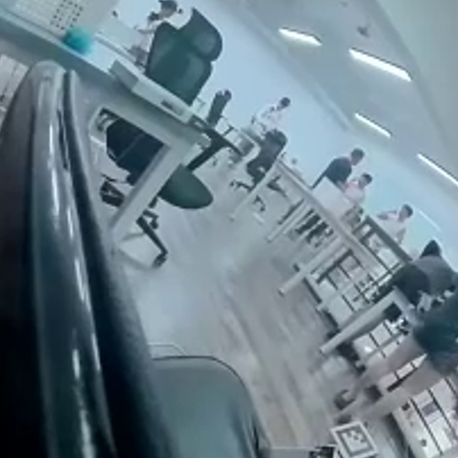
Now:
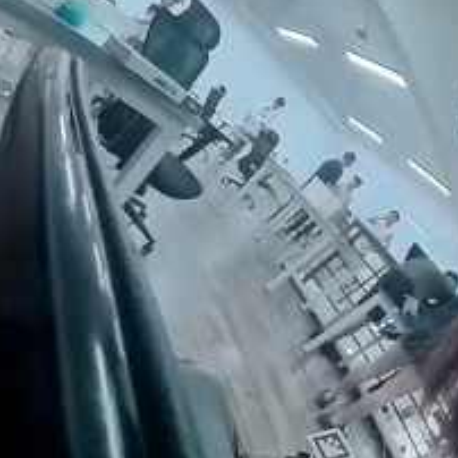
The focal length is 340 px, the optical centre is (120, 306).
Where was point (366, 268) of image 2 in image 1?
[379, 265]
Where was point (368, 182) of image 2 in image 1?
[378, 178]
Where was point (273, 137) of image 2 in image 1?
[280, 138]
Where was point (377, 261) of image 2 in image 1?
[391, 258]
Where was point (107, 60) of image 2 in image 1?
[114, 84]
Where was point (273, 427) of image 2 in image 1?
[292, 429]
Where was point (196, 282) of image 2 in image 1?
[210, 289]
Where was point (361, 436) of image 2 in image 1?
[382, 434]
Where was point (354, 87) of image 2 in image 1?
[359, 83]
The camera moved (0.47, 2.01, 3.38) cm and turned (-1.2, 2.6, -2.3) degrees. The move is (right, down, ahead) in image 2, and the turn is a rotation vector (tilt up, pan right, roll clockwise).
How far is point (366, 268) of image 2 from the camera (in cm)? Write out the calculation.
Same point in image 1: (379, 265)
Lens distortion: too large to triangulate
Estimated depth ≈ 282.4 cm
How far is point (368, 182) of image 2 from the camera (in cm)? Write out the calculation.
Same point in image 1: (378, 178)
Lens distortion: too large to triangulate
Estimated depth ≈ 383.5 cm
